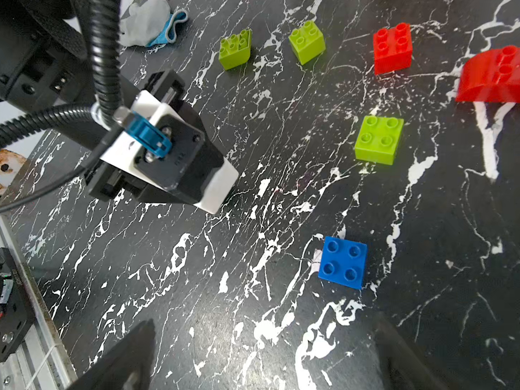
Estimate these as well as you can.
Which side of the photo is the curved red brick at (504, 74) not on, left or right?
left
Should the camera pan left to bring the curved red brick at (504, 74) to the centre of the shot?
no
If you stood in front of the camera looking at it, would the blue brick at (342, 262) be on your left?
yes
